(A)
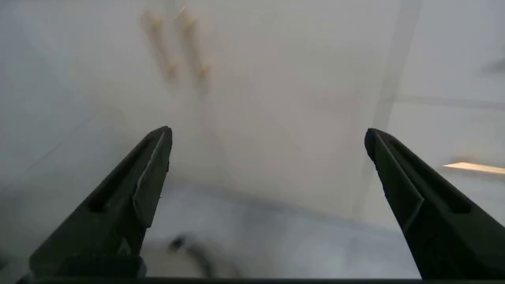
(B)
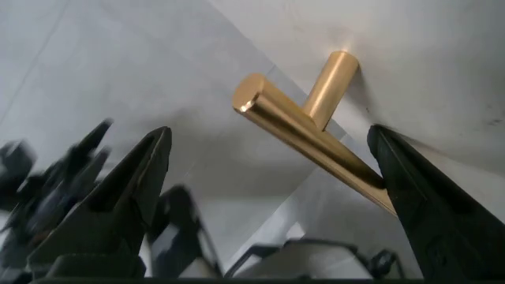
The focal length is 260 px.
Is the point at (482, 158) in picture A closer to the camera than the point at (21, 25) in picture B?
nope
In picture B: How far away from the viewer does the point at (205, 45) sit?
0.538m
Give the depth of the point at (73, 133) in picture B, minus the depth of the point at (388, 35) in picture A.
0.162m
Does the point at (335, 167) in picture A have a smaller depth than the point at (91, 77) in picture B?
nope
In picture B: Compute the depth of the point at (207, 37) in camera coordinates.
0.531m
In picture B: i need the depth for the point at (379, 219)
0.699m
